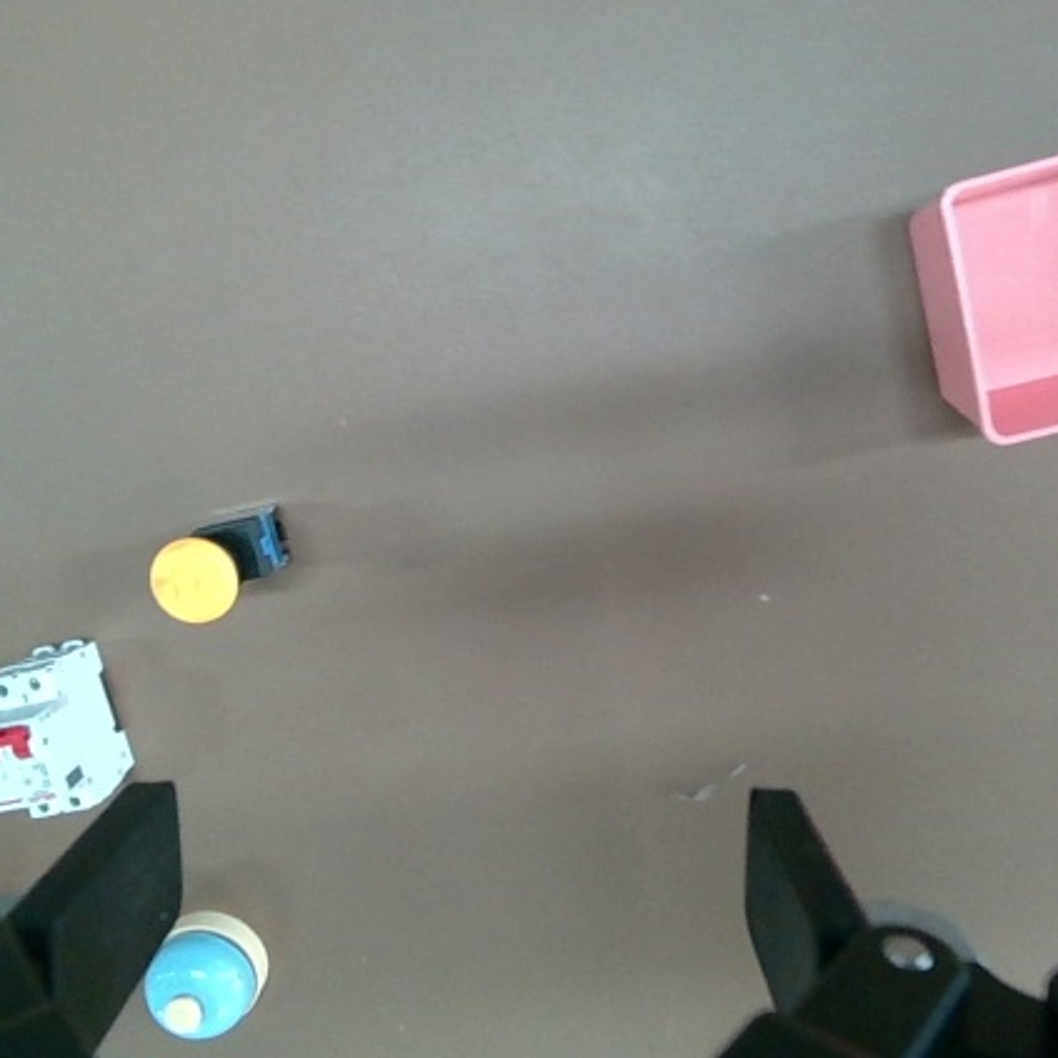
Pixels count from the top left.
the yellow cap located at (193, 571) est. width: 3.9 centimeters
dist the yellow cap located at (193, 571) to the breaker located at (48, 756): 13.1 centimeters
